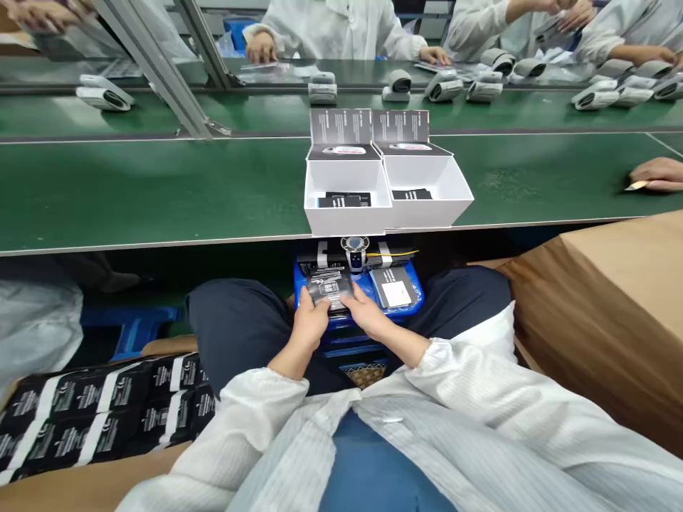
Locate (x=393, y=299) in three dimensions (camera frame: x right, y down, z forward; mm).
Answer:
(108, 118, 460)

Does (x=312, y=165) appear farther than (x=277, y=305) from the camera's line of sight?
No

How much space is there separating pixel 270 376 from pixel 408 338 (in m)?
0.200

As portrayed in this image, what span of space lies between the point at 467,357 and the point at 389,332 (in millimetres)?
111

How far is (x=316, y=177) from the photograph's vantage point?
1.193 feet

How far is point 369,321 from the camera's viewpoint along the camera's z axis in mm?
358

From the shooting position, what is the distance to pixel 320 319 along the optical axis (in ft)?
1.186

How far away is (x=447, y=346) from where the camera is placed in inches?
12.17

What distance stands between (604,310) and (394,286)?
313 mm

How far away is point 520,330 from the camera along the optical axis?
453mm

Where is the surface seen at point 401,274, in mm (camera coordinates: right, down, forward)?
(136, 54, 495)

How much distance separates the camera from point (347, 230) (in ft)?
1.165

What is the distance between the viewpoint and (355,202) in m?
0.385

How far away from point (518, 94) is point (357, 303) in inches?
54.68

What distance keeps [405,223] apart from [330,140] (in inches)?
10.33

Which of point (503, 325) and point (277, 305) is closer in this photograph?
point (503, 325)

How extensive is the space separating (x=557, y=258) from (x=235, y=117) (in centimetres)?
97.5

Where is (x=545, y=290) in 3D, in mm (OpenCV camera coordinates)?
(353, 79, 363)

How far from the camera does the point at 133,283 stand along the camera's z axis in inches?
38.94

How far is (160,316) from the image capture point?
942mm
